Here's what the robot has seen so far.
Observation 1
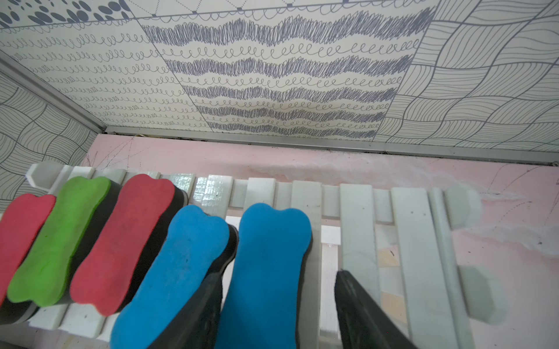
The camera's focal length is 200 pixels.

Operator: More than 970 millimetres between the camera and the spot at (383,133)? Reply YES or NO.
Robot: NO
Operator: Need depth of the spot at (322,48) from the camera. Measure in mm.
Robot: 291
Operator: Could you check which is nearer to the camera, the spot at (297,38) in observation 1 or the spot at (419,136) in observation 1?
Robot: spot at (297,38) in observation 1
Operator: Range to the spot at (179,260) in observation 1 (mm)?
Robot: 103
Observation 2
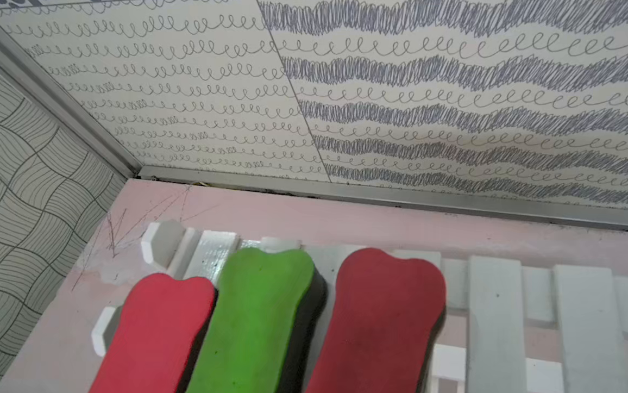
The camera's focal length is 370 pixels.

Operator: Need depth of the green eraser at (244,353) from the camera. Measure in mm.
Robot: 123
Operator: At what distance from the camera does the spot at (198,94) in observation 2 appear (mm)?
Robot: 506
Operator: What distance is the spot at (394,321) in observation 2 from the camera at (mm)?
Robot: 115
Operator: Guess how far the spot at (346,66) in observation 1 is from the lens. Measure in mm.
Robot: 308
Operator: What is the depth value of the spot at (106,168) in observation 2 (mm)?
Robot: 709
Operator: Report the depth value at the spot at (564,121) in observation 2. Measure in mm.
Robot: 340
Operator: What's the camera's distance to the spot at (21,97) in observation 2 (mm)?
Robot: 583
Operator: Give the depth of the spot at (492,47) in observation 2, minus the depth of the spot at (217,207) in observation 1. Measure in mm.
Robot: 177
